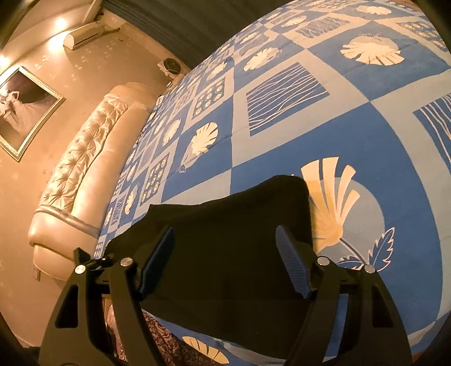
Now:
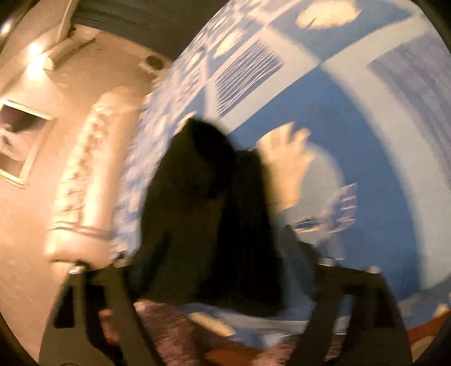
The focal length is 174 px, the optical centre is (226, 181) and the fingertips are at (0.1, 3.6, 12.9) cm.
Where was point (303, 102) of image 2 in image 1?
[349, 138]
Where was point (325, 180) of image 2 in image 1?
[369, 221]
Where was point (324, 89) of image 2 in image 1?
[372, 129]
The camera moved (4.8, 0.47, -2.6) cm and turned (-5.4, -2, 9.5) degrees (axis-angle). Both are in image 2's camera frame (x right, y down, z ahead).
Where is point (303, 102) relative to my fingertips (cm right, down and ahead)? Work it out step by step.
Same point in image 1: (349, 138)
Lens distortion: too large to triangulate
Depth by eye ≈ 17.8 cm
Right of the camera ≈ 9.2 cm
Down from the camera ≈ -9.4 cm
Offset = (right, down, depth) - fingertips = (9.2, -9.4, 17.8) - (0.1, 3.6, 12.9) = (9.1, -13.0, 4.9) cm
Would the fingertips close on that exact spot? no
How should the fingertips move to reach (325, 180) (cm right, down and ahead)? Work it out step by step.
Same point in image 1: (369, 221)
Lens distortion: too large to triangulate
Depth by eye ≈ 13.9 cm
Right of the camera ≈ 9.1 cm
Down from the camera ≈ -0.1 cm
Offset = (right, down, depth) - fingertips = (9.1, -0.1, 13.9) - (0.1, 3.6, 12.9) = (9.0, -3.7, 1.0) cm
Would the fingertips close on that exact spot? no
